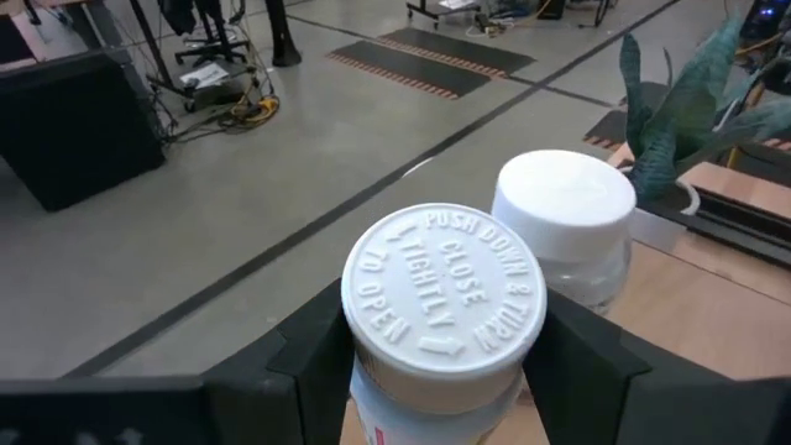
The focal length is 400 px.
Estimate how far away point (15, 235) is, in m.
1.824
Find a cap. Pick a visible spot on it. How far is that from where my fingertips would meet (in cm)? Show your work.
Where the fingertips would meet: pixel (436, 296), depth ≈ 11.0 cm
Cap: pixel (564, 195), depth ≈ 13.7 cm
Forward = object depth − fingertip depth = 13.7 − 11.0 = 2.7 cm
Right of the fingertips ≈ 4.6 cm
Down from the fingertips ≈ -2.9 cm
Straight-line distance = √(forward² + right² + down²) = √(2.7² + 4.6² + (-2.9)²) = 6.1 cm
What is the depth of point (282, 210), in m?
1.886
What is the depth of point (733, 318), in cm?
23.2
